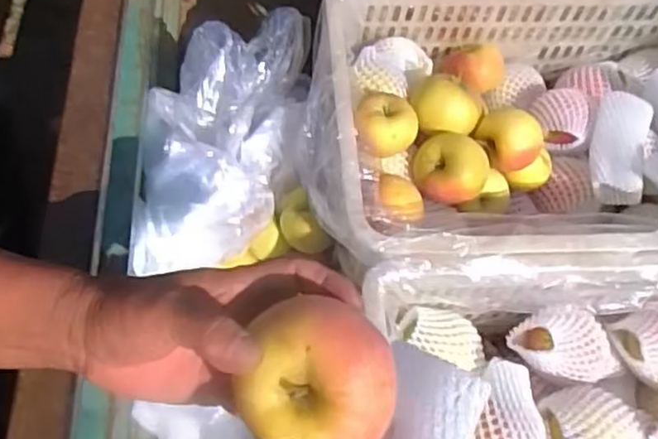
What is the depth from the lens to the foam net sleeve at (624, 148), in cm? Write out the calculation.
Edges: (627, 92), (610, 206)
Actual span parallel to the image plane ≈ 13.5 cm
Apparent span = √((627 - 610)² + (206 - 92)²) = 115 px
Focal length ≈ 660 px
Depth = focal length × actual span / apparent span = 660 × 13.5 / 115 = 77.5 cm
